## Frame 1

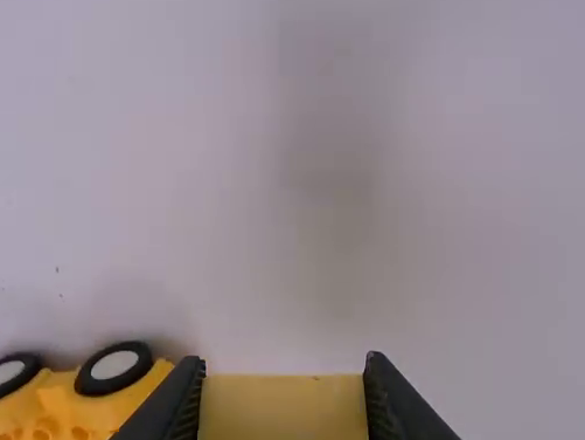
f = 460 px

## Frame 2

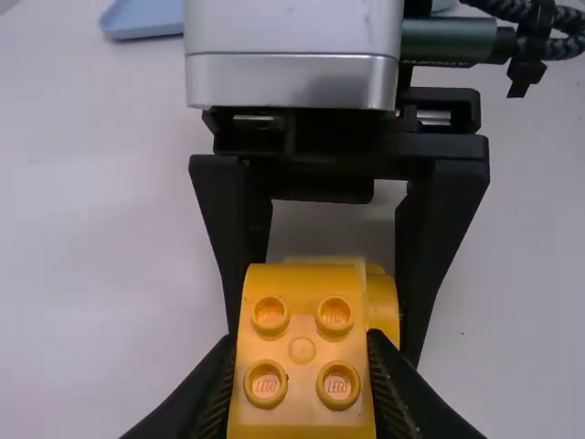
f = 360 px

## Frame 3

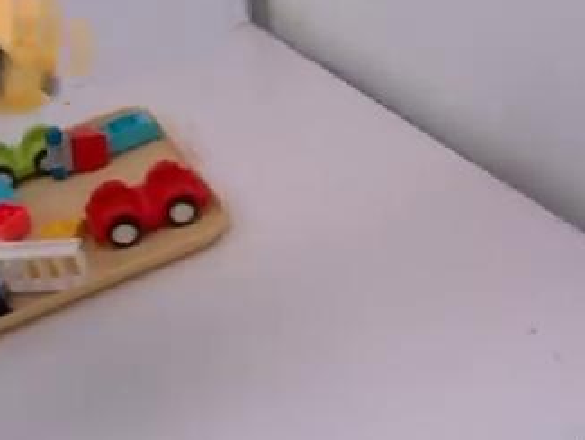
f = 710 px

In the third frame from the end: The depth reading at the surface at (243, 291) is 168mm.
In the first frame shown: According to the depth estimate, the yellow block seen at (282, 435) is 84mm from the camera.
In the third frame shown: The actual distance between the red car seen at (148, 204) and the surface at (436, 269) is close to 227mm.
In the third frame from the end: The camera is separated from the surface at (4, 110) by 153mm.
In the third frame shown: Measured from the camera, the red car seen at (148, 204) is 557mm away.
